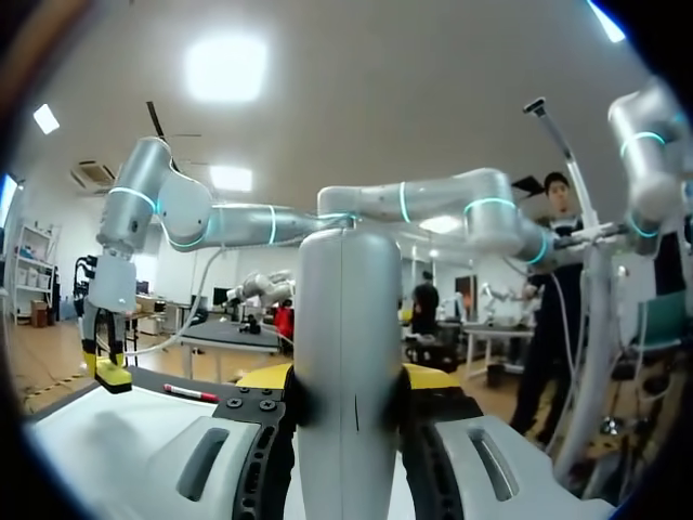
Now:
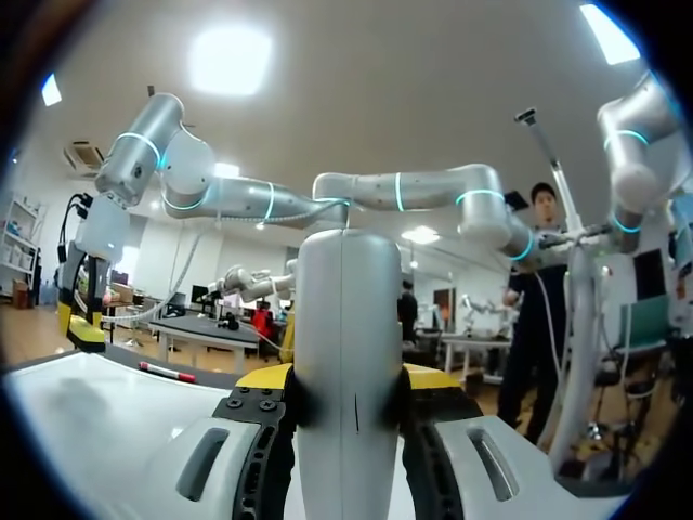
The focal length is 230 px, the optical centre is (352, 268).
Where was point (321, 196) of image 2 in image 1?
[325, 212]
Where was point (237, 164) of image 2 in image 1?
[244, 167]
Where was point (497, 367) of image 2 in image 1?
[519, 357]
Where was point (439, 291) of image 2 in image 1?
[460, 279]
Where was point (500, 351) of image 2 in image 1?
[522, 341]
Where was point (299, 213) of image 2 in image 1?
[303, 233]
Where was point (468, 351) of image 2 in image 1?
[490, 340]
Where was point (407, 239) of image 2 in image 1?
[424, 229]
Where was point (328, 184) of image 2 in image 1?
[332, 198]
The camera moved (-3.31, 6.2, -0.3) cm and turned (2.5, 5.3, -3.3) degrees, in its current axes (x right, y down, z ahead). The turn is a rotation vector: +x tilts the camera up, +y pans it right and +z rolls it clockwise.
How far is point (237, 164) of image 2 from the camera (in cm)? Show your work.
In image 1: (244, 167)
Lens distortion: too large to triangulate
Estimated depth ≈ 247.9 cm
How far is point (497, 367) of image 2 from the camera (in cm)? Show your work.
In image 1: (519, 357)
Lens distortion: too large to triangulate
Estimated depth ≈ 262.6 cm
